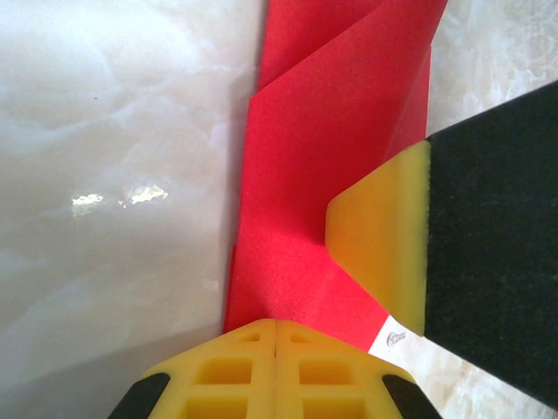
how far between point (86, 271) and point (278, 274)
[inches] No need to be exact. 2 in.
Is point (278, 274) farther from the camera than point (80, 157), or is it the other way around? Point (278, 274).
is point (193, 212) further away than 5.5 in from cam No.
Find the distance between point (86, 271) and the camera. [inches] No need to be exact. 3 in.
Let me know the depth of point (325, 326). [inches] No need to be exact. 4 in.
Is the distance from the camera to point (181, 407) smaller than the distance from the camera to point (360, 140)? Yes.
